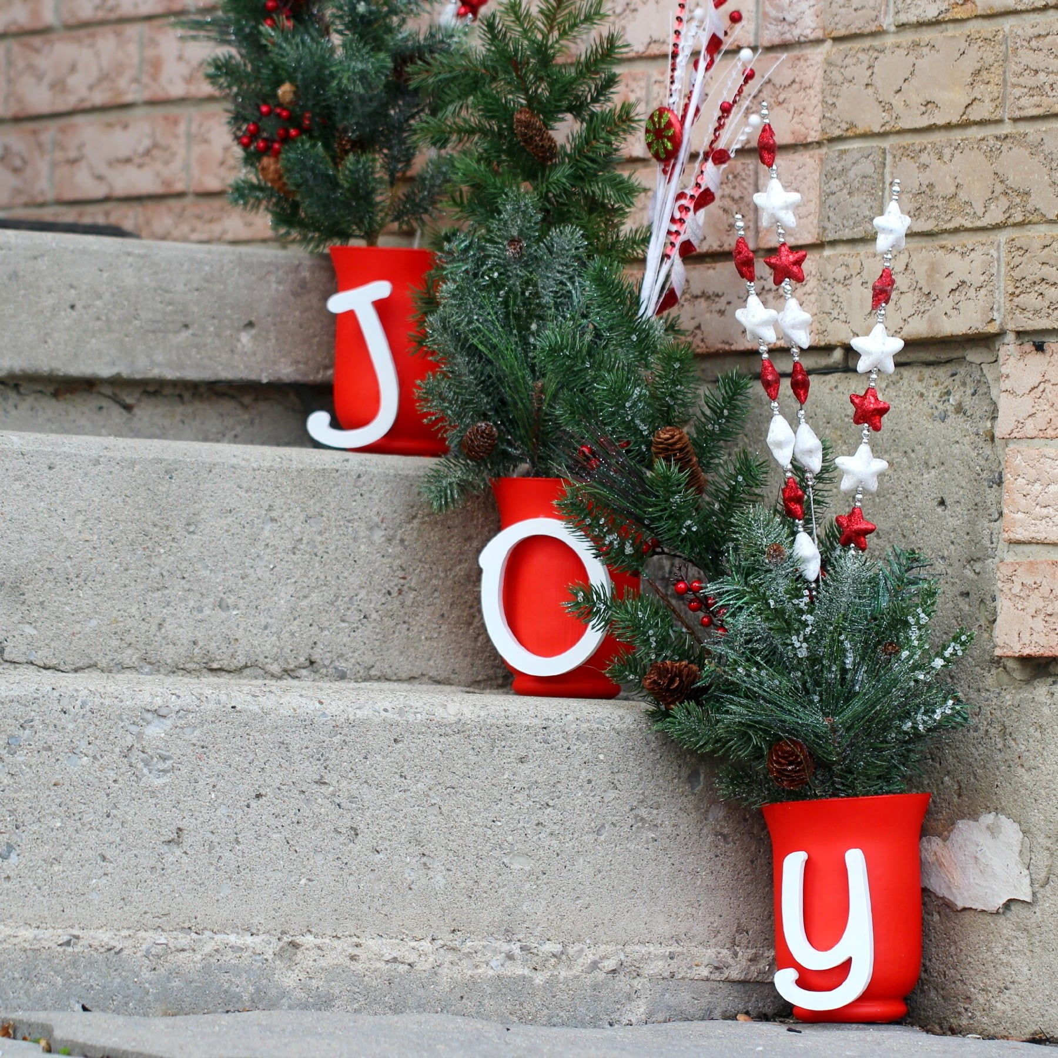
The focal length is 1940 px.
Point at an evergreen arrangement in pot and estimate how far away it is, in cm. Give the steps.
Position in the image: (792, 650)
Endpoints: (766, 124), (855, 1019)
Size in pixels = sqrt((855 - 766)^2 + (1019 - 124)^2) = 899 px
Actual size ≈ 73.8 cm
Depth = focal length * actual size / size in pixels = 1940 * 73.8 / 899 = 159.3 cm
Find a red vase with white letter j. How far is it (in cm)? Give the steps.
Position in the image: (377, 354)
Endpoints: (377, 247), (377, 452)
Size in pixels = 452 - 247 = 205 px
Actual size ≈ 20.2 cm
Depth = focal length * actual size / size in pixels = 1940 * 20.2 / 205 = 191.2 cm
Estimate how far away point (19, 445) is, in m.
1.711
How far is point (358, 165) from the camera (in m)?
1.894
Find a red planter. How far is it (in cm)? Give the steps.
Position in the image: (837, 895)
Endpoints: (846, 798), (854, 1020)
Size in pixels = sqrt((854 - 846)^2 + (1020 - 798)^2) = 222 px
Actual size ≈ 18.1 cm
Depth = focal length * actual size / size in pixels = 1940 * 18.1 / 222 = 158.2 cm
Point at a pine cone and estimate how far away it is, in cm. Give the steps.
Position in the image: (679, 455)
Endpoints: (660, 428), (705, 490)
Size in pixels = sqrt((705 - 660)^2 + (490 - 428)^2) = 77 px
Actual size ≈ 6.4 cm
Depth = focal length * actual size / size in pixels = 1940 * 6.4 / 77 = 161.2 cm
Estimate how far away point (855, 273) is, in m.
1.763
